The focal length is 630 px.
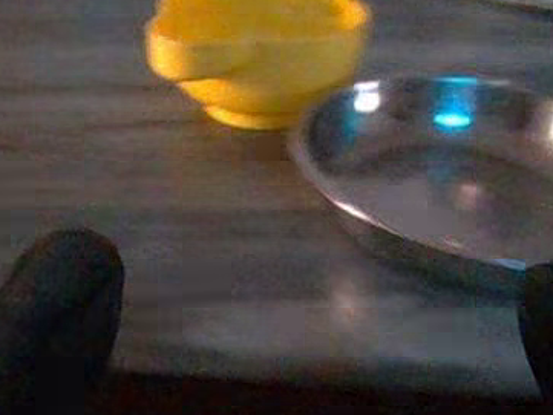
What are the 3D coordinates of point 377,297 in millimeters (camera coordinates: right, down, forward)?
(38, 34, 232)

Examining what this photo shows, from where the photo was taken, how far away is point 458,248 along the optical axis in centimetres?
20.8

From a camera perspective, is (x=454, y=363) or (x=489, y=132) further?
(x=489, y=132)

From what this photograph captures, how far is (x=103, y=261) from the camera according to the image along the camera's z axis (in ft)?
0.309

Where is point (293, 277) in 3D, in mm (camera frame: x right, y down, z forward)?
(6, 27, 239)

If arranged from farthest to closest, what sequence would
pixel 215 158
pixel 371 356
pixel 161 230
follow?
pixel 215 158, pixel 161 230, pixel 371 356

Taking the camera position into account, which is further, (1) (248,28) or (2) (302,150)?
(1) (248,28)

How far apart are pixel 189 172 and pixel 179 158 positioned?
0.014 m

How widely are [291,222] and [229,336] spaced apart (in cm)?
7.1

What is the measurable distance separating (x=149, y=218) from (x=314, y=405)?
0.351 ft

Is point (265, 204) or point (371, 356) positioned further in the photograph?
point (265, 204)

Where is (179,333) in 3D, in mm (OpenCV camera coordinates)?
(-33, 43, 212)

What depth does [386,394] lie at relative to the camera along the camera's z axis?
0.692ft

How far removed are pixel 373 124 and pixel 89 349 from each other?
9.85 inches

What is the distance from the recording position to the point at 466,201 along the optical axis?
292mm

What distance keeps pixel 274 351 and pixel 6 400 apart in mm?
153

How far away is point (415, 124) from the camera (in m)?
0.329

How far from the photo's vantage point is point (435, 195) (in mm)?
294

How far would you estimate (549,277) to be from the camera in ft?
0.312

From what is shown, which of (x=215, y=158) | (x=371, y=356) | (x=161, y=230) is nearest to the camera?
(x=371, y=356)

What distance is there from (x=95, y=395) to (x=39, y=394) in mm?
23

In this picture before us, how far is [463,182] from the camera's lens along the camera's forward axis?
0.993 ft

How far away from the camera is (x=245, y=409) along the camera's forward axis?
0.705 feet
